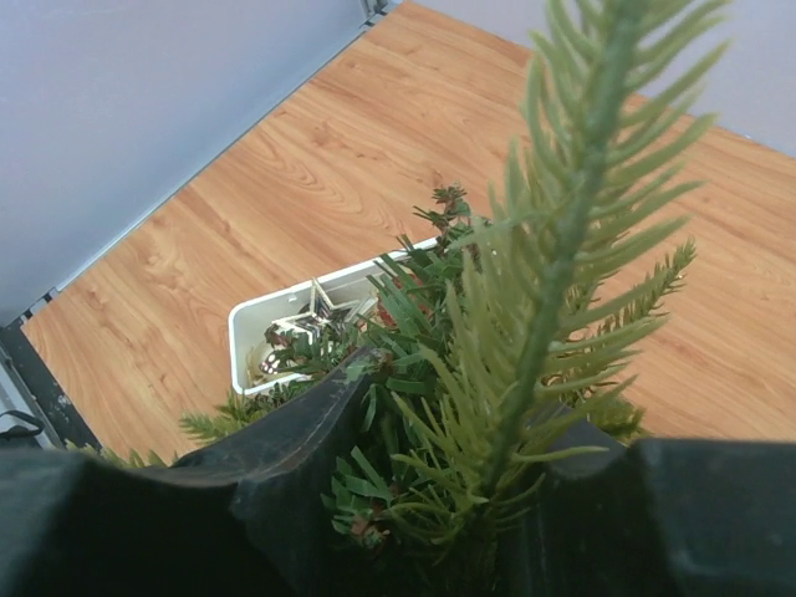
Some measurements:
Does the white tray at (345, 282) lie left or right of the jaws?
left
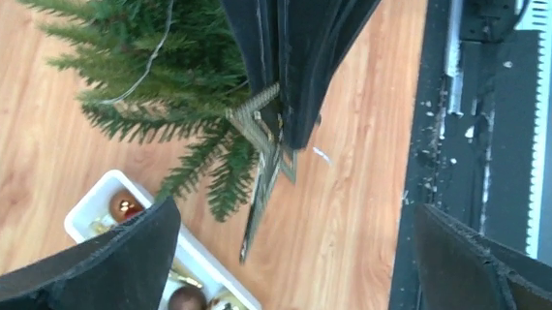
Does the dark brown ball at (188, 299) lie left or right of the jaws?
left
